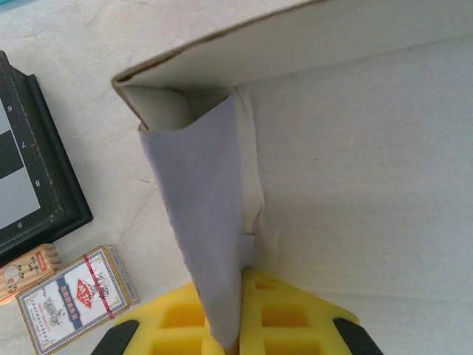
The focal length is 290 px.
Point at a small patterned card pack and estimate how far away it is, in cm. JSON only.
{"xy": [74, 296], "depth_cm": 24.2}
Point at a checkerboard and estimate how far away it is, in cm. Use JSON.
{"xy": [44, 192], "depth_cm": 24.1}
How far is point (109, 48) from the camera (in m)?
0.314
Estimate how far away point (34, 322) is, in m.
0.241
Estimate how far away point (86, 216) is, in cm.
27.0
